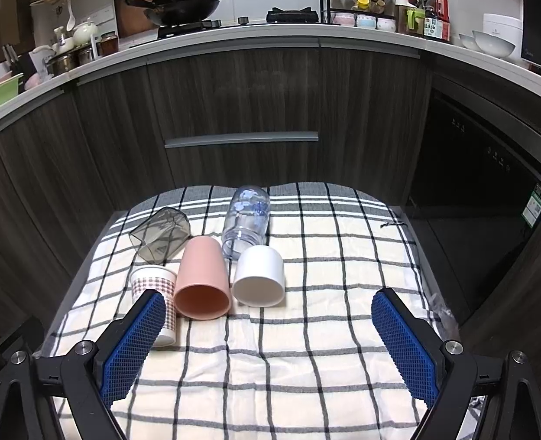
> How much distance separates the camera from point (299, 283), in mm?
Close to 382 mm.
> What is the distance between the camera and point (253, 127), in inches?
Its depth is about 36.1 in.
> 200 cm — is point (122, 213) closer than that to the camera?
Yes
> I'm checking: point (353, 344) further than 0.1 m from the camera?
Yes
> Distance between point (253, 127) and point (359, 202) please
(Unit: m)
0.552 m or so.
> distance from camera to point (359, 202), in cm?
About 51.7 cm.
